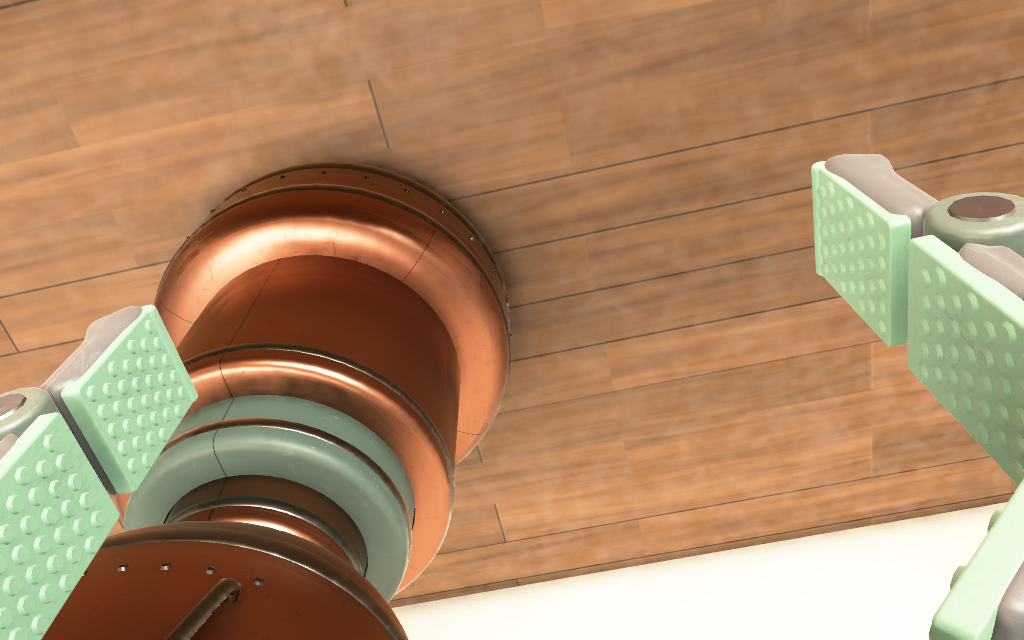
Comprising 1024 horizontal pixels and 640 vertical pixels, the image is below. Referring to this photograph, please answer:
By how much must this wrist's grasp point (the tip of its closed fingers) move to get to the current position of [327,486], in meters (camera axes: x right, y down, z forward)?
(-0.176, 0.171, 0.618)

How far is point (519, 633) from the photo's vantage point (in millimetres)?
1507

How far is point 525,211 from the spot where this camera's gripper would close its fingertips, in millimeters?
1075

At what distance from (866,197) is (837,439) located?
1434mm

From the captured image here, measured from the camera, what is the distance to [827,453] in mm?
1465

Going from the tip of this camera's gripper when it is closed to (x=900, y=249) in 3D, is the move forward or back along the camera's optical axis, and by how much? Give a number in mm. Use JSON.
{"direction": "back", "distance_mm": 39}

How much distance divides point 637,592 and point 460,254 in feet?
2.670

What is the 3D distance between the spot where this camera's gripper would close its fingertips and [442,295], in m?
0.911

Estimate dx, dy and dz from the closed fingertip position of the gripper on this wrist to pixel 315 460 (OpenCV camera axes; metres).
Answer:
(-0.185, 0.143, 0.605)

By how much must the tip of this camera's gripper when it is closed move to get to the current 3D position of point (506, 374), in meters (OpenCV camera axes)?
(-0.002, 0.088, 1.009)

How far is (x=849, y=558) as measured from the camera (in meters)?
1.493

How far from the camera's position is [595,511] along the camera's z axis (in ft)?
4.987

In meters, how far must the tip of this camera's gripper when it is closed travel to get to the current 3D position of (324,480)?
0.661

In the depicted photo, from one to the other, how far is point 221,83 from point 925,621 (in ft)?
4.625

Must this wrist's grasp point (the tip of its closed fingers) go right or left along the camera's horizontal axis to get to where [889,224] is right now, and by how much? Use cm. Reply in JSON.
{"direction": "right", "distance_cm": 6.7}

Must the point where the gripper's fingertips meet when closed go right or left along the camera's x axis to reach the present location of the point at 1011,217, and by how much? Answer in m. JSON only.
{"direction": "right", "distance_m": 0.081}

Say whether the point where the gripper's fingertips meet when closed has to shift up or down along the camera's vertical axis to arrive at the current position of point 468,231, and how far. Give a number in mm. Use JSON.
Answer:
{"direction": "up", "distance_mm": 124}

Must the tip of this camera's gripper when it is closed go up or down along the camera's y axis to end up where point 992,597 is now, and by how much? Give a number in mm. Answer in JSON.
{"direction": "down", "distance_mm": 30}

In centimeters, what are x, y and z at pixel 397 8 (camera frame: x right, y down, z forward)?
(-15.6, -42.5, 109.1)

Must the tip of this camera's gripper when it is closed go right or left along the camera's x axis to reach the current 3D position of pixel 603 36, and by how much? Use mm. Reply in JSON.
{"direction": "right", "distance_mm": 133}
